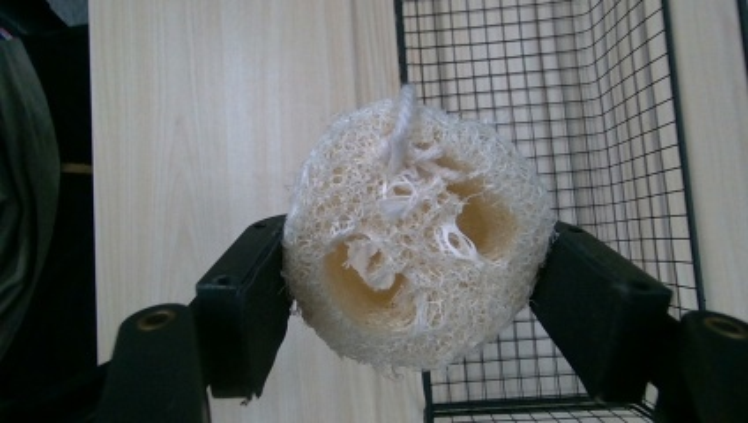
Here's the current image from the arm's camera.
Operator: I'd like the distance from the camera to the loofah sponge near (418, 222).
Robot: The camera is 7.8 cm from the loofah sponge near (418, 222).
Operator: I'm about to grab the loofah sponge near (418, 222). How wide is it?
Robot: I'd put it at 5.5 cm.
